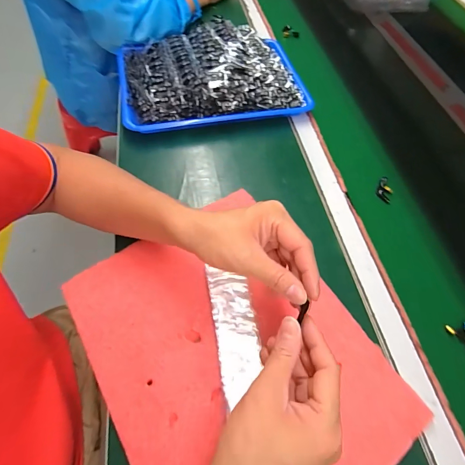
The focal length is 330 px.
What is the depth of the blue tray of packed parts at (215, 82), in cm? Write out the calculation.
Edge pixels: (121, 114), (307, 90)
Actual span: about 35.3 cm
Span in pixels = sqrt((307 - 121)^2 + (114 - 90)^2) = 188 px
Depth = focal length * actual span / span in pixels = 330 * 35.3 / 188 = 62.0 cm
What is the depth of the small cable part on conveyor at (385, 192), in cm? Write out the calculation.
Edge pixels: (385, 176), (385, 203)
Actual span: about 4.4 cm
Span in pixels = 203 - 176 = 27 px
Depth = focal length * actual span / span in pixels = 330 * 4.4 / 27 = 53.8 cm
